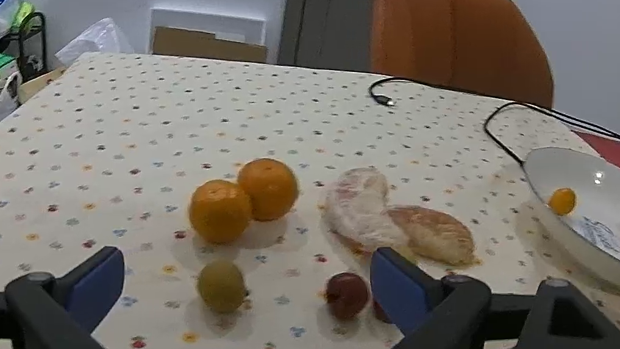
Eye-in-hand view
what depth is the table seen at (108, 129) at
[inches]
Looks like 15 in.
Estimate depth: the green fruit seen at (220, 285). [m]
0.22 m.
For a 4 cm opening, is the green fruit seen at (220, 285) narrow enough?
yes
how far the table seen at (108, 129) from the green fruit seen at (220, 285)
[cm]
About 22 cm, straight-line.
